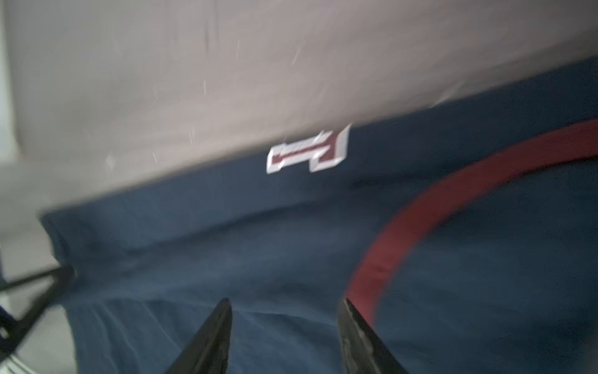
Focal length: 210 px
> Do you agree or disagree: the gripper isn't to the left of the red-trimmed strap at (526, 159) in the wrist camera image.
Disagree
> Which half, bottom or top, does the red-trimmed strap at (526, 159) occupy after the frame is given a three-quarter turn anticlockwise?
Bottom
